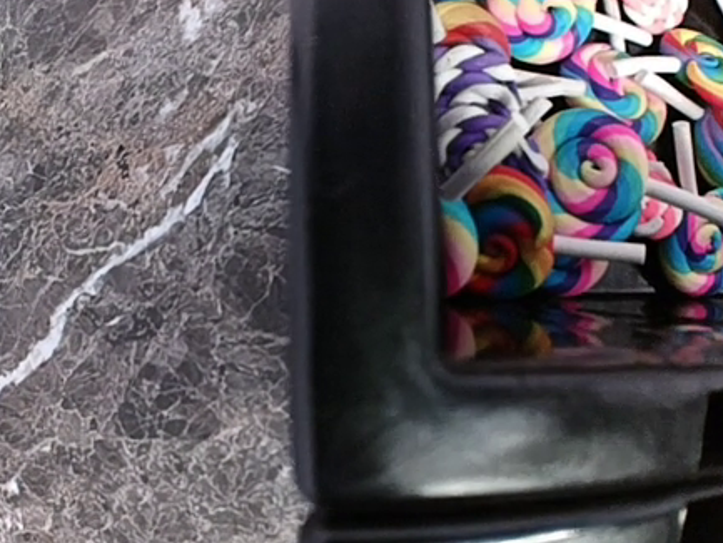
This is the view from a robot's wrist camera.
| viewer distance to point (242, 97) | 17 cm |
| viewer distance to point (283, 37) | 16 cm |
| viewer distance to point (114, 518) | 18 cm |
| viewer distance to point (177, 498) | 18 cm |
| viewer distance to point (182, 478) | 18 cm |
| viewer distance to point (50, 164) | 18 cm |
